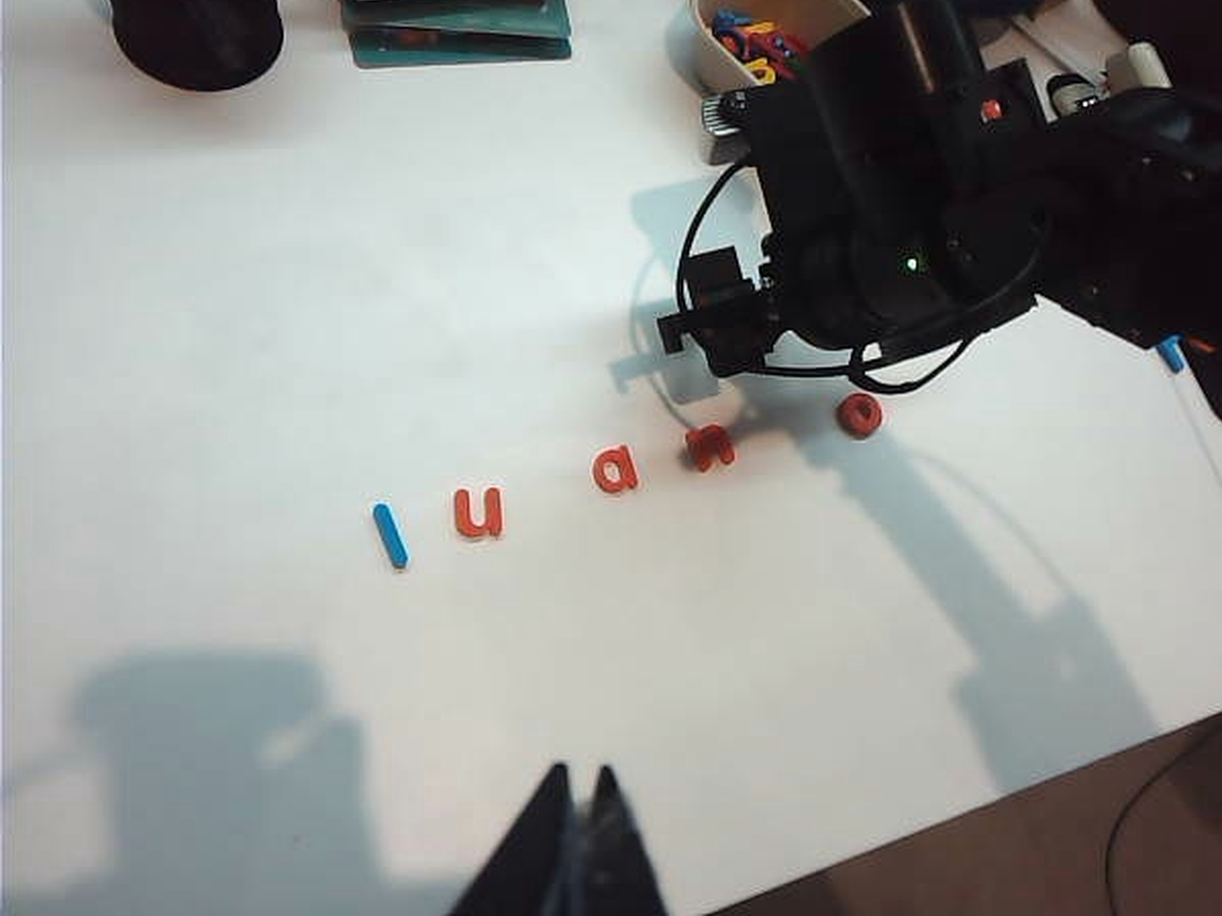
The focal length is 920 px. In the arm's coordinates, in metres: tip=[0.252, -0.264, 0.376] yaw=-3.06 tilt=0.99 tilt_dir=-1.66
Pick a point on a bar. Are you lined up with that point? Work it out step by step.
Bar: at (390, 533)
Going straight down, the gripper lands at: (433, 867)
Offset right in the picture: about -0.039 m
Offset up in the picture: about 0.140 m
Picture right, in the arm's axes = (cos(yaw), sin(yaw)) = (cos(-3.06), sin(-3.06)) = (-0.997, -0.082)
Picture up, in the arm's axes = (-sin(yaw), cos(yaw)) = (0.082, -0.997)
Move = offset right * picture right + offset up * picture up = -0.039 * (-0.997, -0.082) + 0.140 * (0.082, -0.997) = (0.050, -0.136) m
Target = tip + move = (0.252, -0.264) + (0.050, -0.136) = (0.302, -0.400) m
Distance to move = sqrt(0.050^2 + (-0.136)^2) = 0.145 m
Lined up (within 0.02 m)? 0.145 >= 0.02, so no
